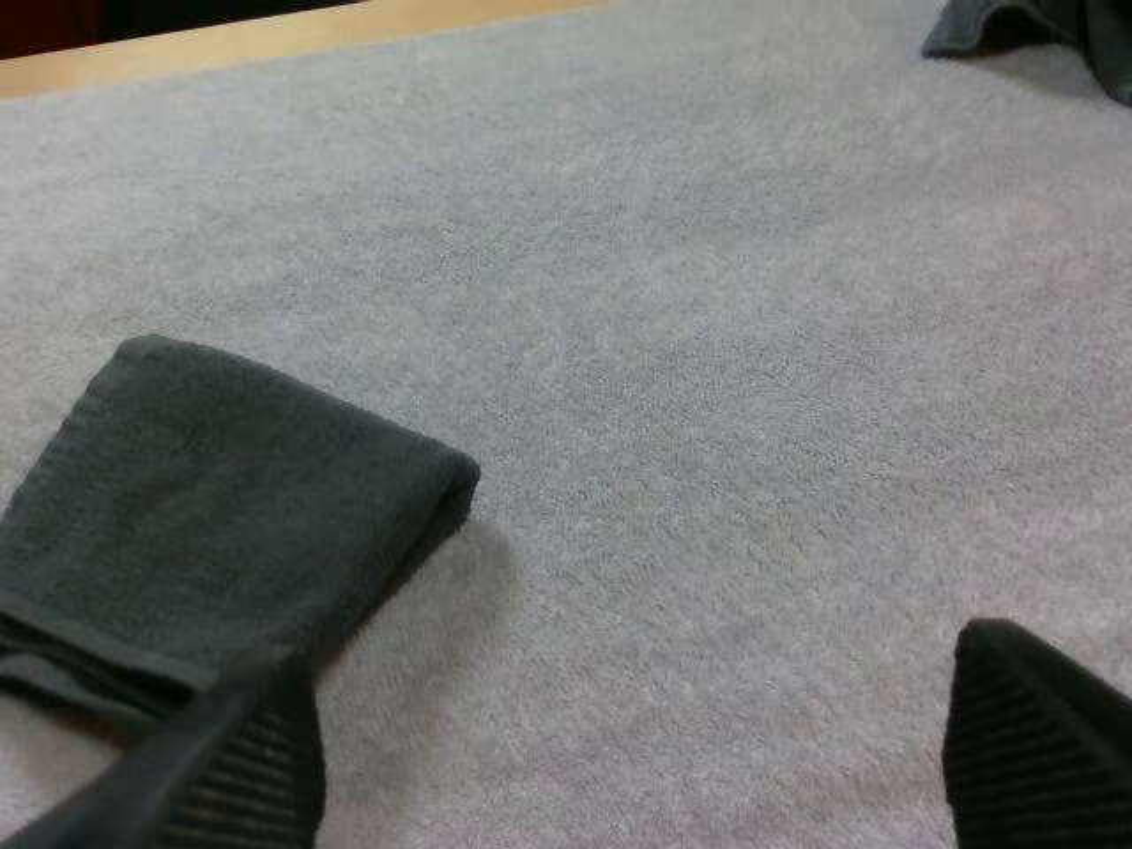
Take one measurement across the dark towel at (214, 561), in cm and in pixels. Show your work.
Actual span ≈ 12.3 cm
Edges: (142, 726), (293, 381)
Span in pixels = √((293 − 142)² + (726 − 381)²) = 377 px
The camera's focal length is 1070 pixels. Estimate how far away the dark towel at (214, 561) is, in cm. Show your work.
Distance from the camera = focal length × actual span ÷ span in pixels = 1070 × 12.3 ÷ 377 = 34.9 cm
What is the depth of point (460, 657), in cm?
36.9
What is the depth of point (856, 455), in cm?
42.4
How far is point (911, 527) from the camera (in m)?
0.40
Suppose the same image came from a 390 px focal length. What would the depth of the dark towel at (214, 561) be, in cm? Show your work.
Distance from the camera = focal length × actual span ÷ span in pixels = 390 × 12.3 ÷ 377 = 12.7 cm
